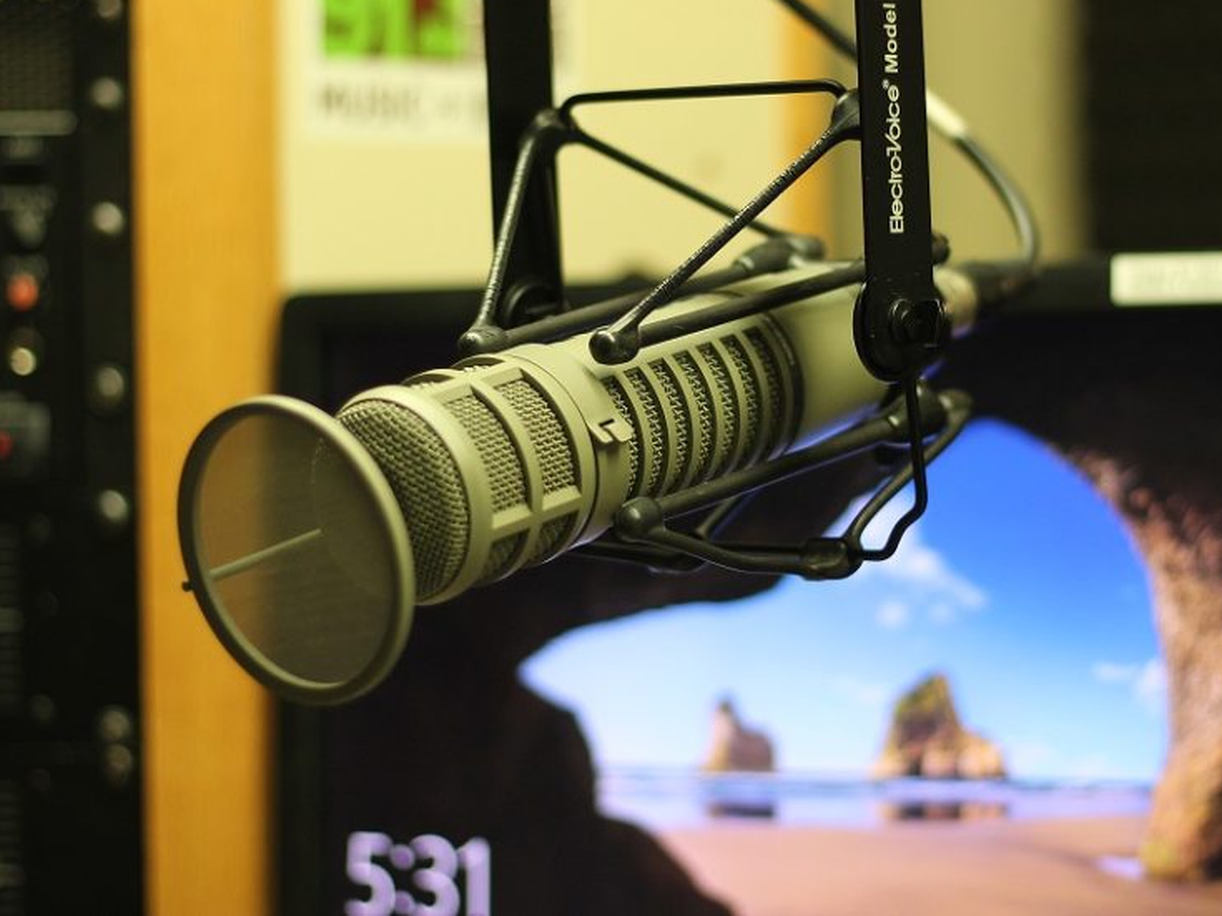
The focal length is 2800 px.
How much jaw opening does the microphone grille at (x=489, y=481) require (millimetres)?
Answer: 49 mm
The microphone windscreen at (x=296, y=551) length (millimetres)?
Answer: 68 mm
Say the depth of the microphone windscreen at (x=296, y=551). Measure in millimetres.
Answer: 614 mm
